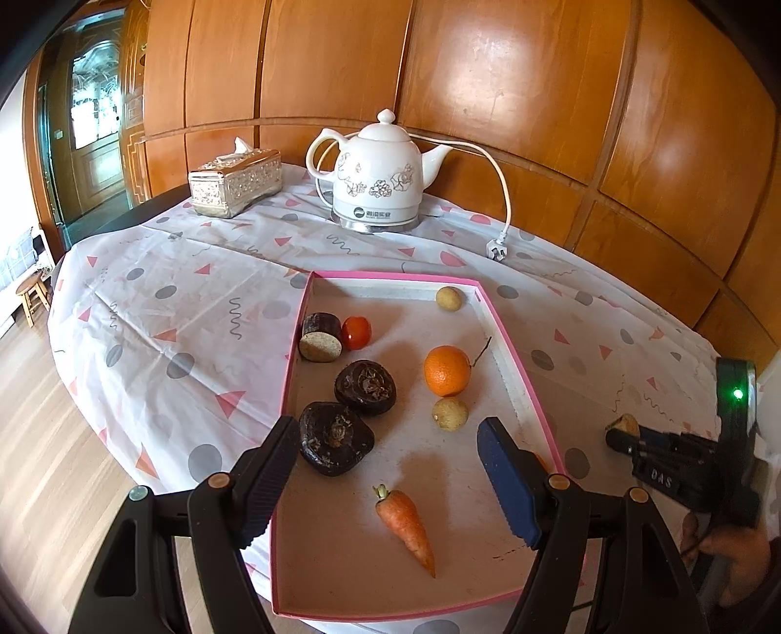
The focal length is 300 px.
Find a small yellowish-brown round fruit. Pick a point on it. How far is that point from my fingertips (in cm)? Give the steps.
Where the fingertips would meet: at (387, 417), depth ~ 13.1 cm
Small yellowish-brown round fruit: at (450, 413), depth ~ 20.1 cm
Forward = object depth - fingertip depth = 20.1 - 13.1 = 7.0 cm
Right of the fingertips ~ 4.4 cm
Down from the fingertips ~ 1.7 cm
Total distance = sqrt(forward**2 + right**2 + down**2) = sqrt(7.0**2 + 4.4**2 + 1.7**2) = 8.4 cm
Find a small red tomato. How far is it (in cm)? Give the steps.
Location: (357, 333)
Edges: (356, 315), (356, 350)
Size in the image = 350 - 315 = 35 px
True size ~ 2.9 cm
Depth = focal length * true size / size in the image = 300 * 2.9 / 35 = 24.9 cm
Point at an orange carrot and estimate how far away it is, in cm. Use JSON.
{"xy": [406, 527], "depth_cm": 14.7}
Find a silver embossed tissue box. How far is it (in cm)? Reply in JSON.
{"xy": [237, 183], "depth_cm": 43.0}
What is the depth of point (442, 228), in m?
0.486
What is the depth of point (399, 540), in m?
0.153
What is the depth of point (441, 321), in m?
0.303
